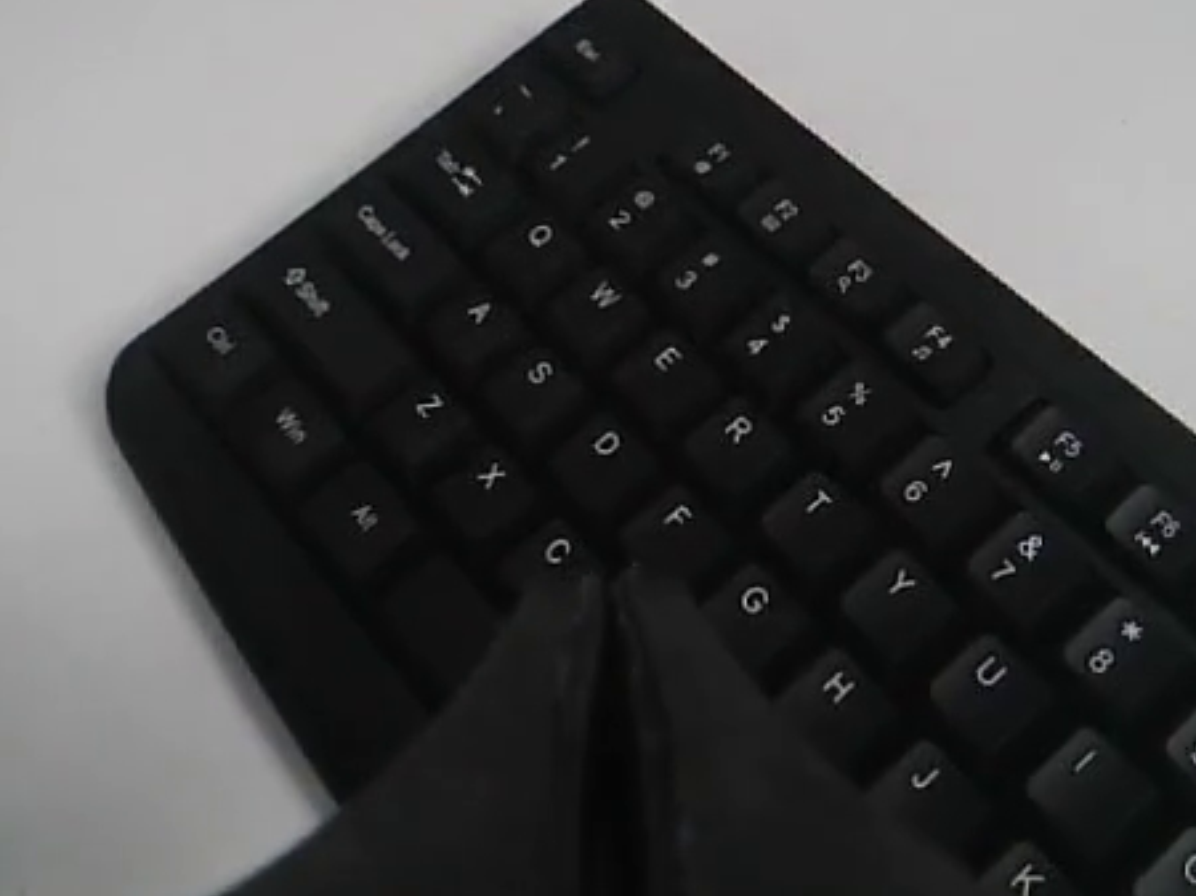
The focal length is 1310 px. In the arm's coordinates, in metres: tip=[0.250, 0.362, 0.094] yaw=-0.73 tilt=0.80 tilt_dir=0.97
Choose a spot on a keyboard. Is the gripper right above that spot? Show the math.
Keyboard: at (609, 323)
Going straight down, the gripper lands at: (665, 841)
Offset right in the image ≈ -0.009 m
Offset up in the image ≈ 0.088 m
Image right, in the arm's axes = (cos(yaw), sin(yaw)) = (cos(-0.73), sin(-0.73)) = (0.745, -0.667)
Image up, in the arm's axes = (-sin(yaw), cos(yaw)) = (0.667, 0.745)
Move = offset right × image right + offset up × image up = -0.009 × (0.745, -0.667) + 0.088 × (0.667, 0.745) = (0.052, 0.072) m
Goal = tip + move = (0.250, 0.362) + (0.052, 0.072) = (0.302, 0.434) m
Length of the move = √(0.052² + 0.072²) = 0.089 m
Lined up (within 0.02 m)? 0.089 ≥ 0.02, so no
